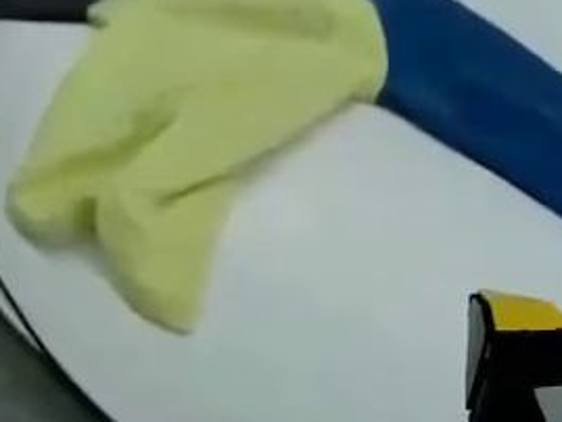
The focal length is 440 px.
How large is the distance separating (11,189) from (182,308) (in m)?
0.15

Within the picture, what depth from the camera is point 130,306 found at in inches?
10.53

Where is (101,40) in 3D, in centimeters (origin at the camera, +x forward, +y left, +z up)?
(34.0, 15.5, 14.4)

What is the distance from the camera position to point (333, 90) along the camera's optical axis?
0.31 metres

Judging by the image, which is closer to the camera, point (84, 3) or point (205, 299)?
point (205, 299)

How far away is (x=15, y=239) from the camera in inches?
11.65

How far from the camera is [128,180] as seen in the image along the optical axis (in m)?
0.26

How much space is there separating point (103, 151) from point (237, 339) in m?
0.16

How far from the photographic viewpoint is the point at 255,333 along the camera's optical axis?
0.836 feet

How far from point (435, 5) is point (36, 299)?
402mm

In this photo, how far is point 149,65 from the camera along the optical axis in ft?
1.09

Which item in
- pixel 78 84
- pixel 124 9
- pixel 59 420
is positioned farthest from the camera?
pixel 124 9

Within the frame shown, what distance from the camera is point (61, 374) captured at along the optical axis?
25.2 cm

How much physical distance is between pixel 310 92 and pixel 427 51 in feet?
0.35

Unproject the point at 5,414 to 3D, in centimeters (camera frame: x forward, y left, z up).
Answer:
(23.8, 17.4, -15.2)

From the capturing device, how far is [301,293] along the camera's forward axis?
263 millimetres

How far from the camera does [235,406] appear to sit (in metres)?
0.24

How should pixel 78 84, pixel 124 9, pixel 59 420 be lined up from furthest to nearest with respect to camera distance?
1. pixel 124 9
2. pixel 78 84
3. pixel 59 420

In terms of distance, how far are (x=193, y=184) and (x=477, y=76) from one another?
22.9 centimetres

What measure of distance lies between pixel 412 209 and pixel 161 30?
0.27 m

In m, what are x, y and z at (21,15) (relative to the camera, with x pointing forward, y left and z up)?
(0.427, 0.310, 0.224)

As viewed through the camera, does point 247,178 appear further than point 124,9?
No

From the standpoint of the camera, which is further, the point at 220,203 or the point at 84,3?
the point at 84,3
